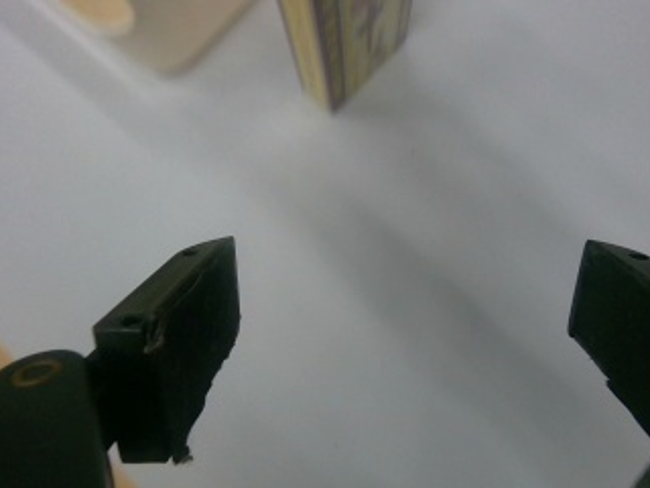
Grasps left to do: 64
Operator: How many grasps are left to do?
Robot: There are 64 grasps left to do.
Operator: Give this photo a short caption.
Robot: Open gripper above a white surface
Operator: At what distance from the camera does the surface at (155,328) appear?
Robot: 2.7 in
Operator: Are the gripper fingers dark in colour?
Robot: Yes, they're black.
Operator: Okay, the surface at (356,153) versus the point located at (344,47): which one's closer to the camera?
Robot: the point located at (344,47)
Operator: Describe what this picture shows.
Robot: Two black gripper fingers are held over a plain white surface, with a blurry yellow and purple boxlike item and a beige object near the top edge.
